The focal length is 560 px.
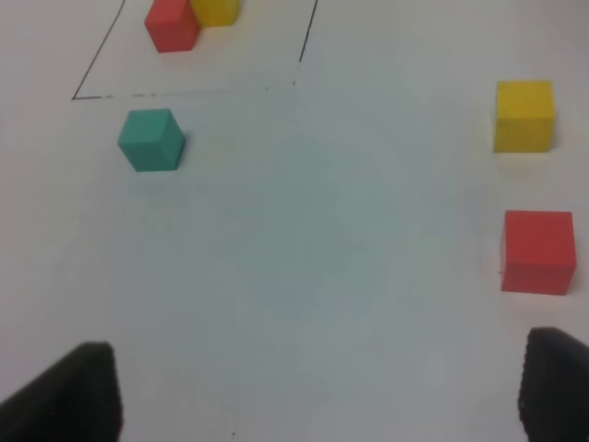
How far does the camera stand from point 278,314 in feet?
1.207

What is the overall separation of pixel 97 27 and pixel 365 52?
0.306m

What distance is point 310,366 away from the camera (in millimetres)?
342

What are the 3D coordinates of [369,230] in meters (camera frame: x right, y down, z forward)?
(0.052, 0.006, 0.398)

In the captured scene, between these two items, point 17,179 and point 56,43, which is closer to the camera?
point 17,179

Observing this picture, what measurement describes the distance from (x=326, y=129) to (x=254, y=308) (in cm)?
17.4

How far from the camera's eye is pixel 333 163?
1.456 ft

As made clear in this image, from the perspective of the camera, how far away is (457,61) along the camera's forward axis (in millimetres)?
496

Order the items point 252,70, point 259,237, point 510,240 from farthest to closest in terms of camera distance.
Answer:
point 252,70 → point 259,237 → point 510,240

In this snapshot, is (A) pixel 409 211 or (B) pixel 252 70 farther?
(B) pixel 252 70

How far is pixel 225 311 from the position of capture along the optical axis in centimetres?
37.6

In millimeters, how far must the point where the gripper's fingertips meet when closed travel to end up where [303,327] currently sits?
242

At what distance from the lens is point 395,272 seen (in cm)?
37.4

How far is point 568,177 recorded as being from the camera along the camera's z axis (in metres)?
0.401

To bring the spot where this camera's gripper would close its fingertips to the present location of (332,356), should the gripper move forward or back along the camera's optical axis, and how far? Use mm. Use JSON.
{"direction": "forward", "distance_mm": 224}

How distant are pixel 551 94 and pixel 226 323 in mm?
276

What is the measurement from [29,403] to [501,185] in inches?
14.61

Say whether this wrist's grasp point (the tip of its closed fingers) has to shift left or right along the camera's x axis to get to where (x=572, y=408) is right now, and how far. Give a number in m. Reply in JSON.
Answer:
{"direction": "right", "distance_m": 0.046}

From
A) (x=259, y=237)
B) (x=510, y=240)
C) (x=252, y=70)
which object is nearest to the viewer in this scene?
(x=510, y=240)

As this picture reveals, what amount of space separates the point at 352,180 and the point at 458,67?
6.07 inches

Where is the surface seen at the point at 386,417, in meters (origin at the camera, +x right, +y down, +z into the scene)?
(0.051, 0.110, 0.318)

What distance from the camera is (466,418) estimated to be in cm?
31.1

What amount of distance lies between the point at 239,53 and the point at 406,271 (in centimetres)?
29.7

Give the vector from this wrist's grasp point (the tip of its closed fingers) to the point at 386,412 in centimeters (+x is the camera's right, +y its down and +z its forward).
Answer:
(4.9, 7.8, 19.9)

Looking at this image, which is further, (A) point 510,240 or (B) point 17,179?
(B) point 17,179

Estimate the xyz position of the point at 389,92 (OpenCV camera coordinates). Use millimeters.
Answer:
(80, -112, 486)

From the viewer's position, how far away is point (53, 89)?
1.840 ft
